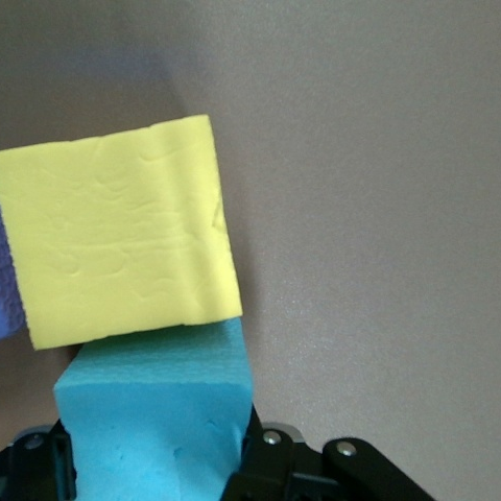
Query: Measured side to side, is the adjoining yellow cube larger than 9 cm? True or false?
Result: False.
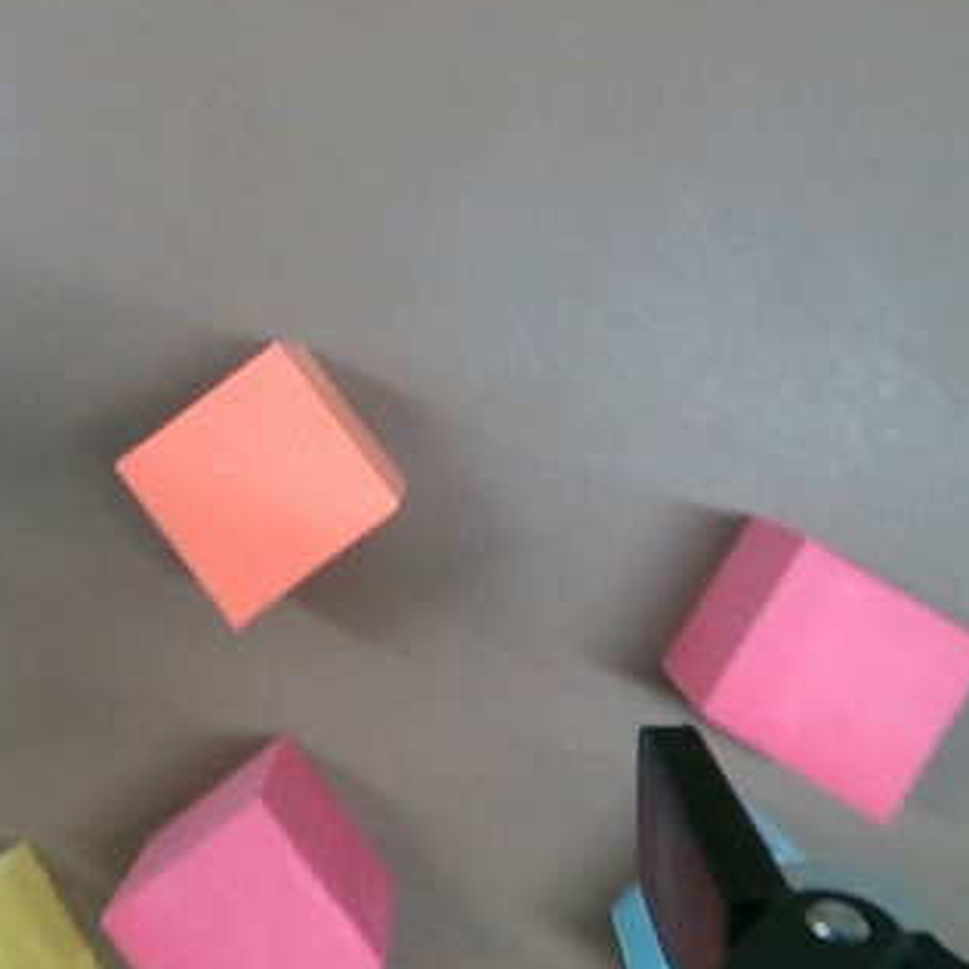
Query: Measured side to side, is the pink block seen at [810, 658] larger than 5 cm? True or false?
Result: True.
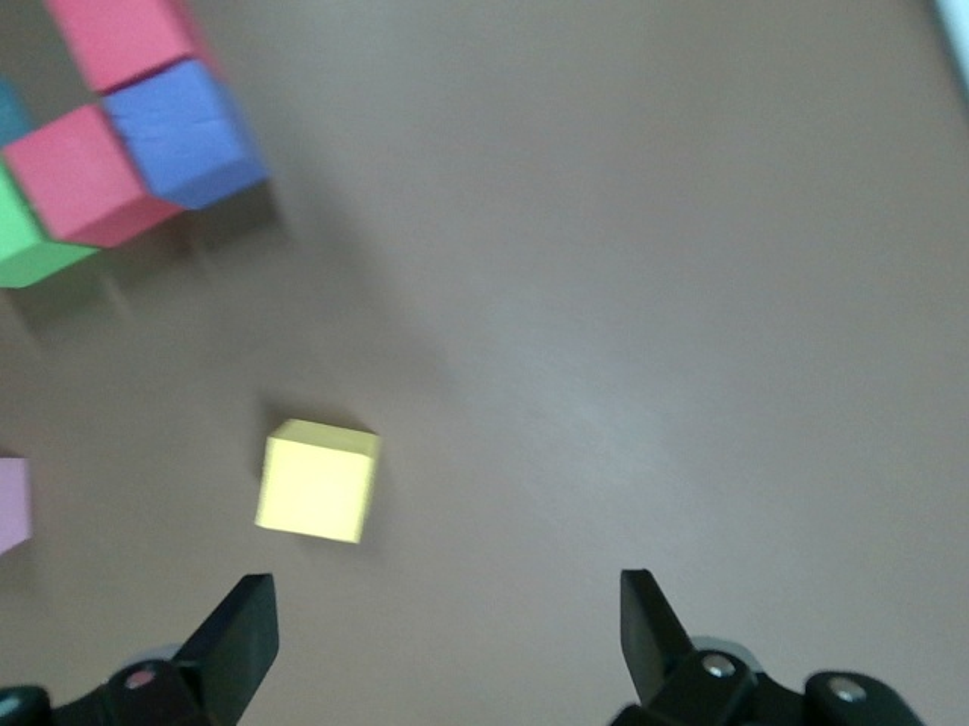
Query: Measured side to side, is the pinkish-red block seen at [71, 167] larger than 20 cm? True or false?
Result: False.
